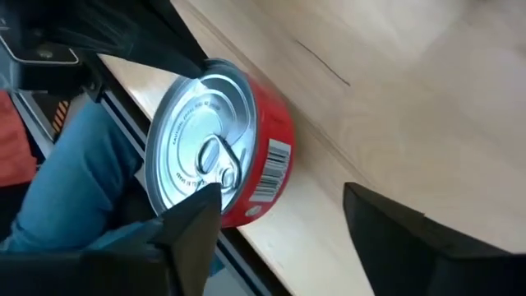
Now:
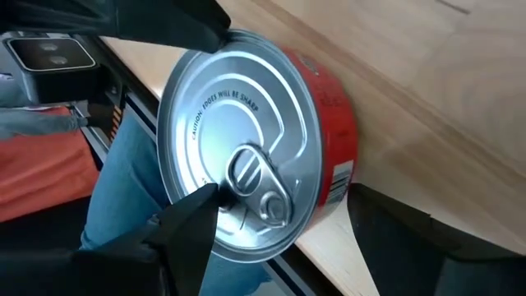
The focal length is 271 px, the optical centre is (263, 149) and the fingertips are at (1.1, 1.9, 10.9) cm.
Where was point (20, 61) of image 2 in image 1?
[9, 50]
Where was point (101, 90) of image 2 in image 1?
[78, 84]
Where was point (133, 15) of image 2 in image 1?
[142, 48]
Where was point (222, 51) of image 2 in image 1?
[202, 76]
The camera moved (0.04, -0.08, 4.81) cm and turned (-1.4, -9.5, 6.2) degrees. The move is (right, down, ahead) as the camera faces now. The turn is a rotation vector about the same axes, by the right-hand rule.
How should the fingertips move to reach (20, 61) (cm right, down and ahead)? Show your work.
Match in image 1: (9, 50)
Lens distortion: small
Corrected for the turn = (9, 50) rotated by (1.4, 9.5, -6.2) degrees = (73, 78)
Parallax in x = 73 - 20 = 53 px
Pixels from centre = 73 - 263 = -190 px
Depth = (focal length × move right - pixels from centre × move ahead) / parallax = (271 × 0.04 - (-190) × 4.81) / 53 = (10.84 - (-913.9)) / 53 = 924.74 / 53 = 17.4 cm
Right of the camera ≈ -15.9 cm
Down from the camera ≈ -5.8 cm
Offset = (right, down, depth) - fingertips = (-15.9, -5.8, 17.4) - (1.1, 1.9, 10.9) = (-17.0, -7.7, 6.5) cm
Between the fingers? no
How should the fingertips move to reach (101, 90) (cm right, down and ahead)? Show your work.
Match in image 1: (78, 84)
Lens distortion: small
Corrected for the turn = (78, 84) rotated by (1.4, 9.5, -6.2) degrees = (131, 100)
Parallax in x = 131 - 101 = 30 px
Pixels from centre = 131 - 263 = -132 px
Depth = (focal length × move right - pixels from centre × move ahead) / parallax = (271 × 0.04 - (-132) × 4.81) / 30 = (10.84 - (-634.92)) / 30 = 645.76 / 30 = 21.5 cm
Right of the camera = (x - centre x) × depth / focal length = (101 - 263) × 21.5 / 271 = -12.9 cm
Down from the camera = (y - centre y) × depth / focal length = (90 - 149) × 21.5 / 271 = -4.7 cm
Offset = (right, down, depth) - fingertips = (-12.9, -4.7, 21.5) - (1.1, 1.9, 10.9) = (-14.0, -6.6, 10.6) cm
Between the fingers? no
